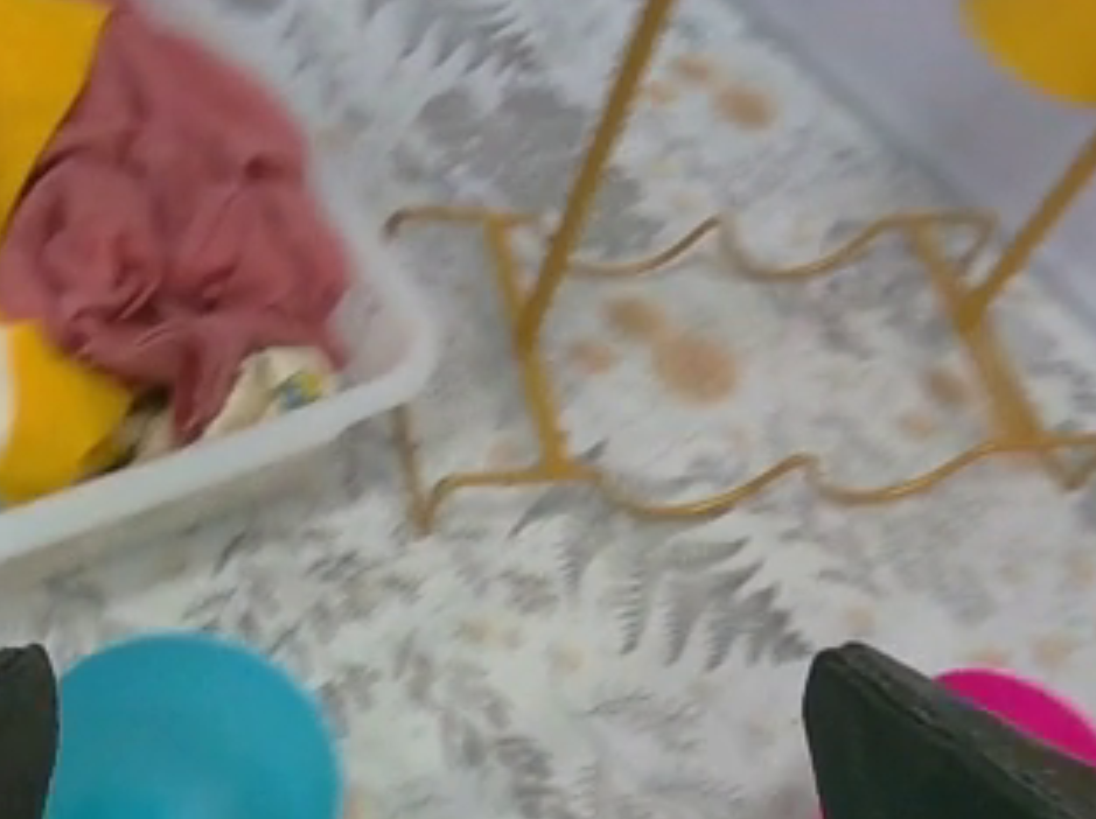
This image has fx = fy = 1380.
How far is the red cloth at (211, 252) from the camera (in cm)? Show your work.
True size ≈ 13.8 cm
Edges: (53, 140), (330, 336)
Size in the image = √((330 − 53)² + (336 − 140)²) = 339 px
Distance = focal length × true size ÷ size in the image = 1380 × 13.8 ÷ 339 = 56.2 cm
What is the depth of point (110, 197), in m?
0.52
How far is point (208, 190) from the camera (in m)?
0.54
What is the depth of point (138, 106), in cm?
58.2
